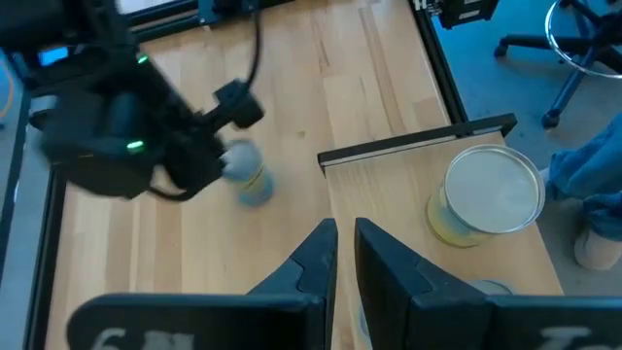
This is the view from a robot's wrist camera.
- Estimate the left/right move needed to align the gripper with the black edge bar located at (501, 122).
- 183 millimeters to the right
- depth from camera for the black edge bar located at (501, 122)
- Roughly 322 millimeters
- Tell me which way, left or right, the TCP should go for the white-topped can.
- Right
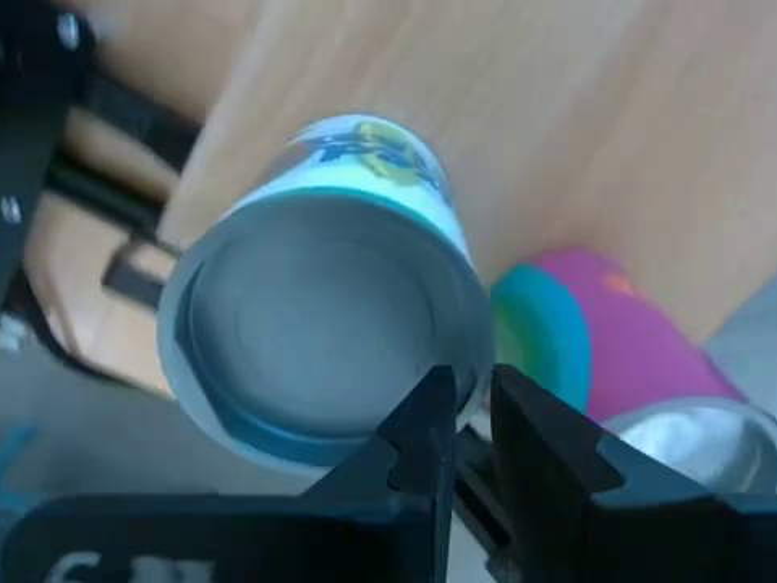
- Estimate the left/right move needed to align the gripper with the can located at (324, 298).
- 30 millimeters to the left
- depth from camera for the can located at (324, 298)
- Roughly 113 millimeters
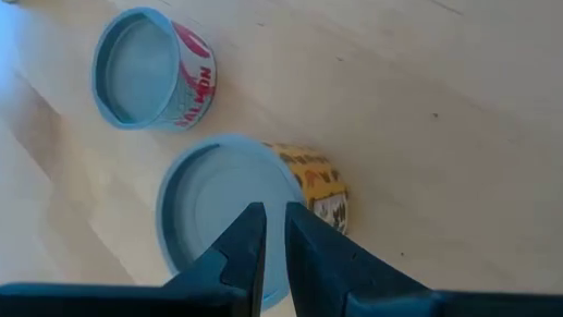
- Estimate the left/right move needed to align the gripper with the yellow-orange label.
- 20 millimeters to the right
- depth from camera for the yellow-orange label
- Roughly 138 millimeters
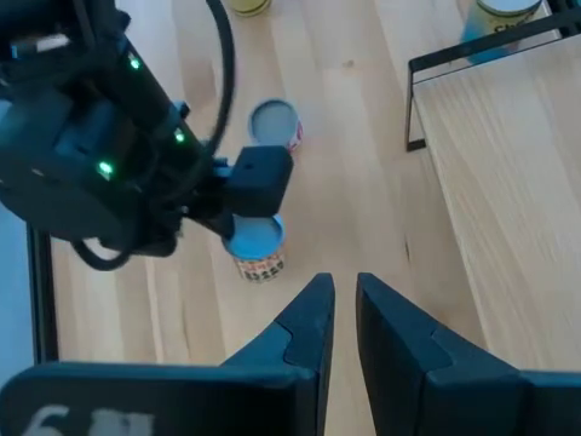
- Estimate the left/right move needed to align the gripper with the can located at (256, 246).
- 62 millimeters to the left
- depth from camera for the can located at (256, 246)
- Roughly 399 millimeters
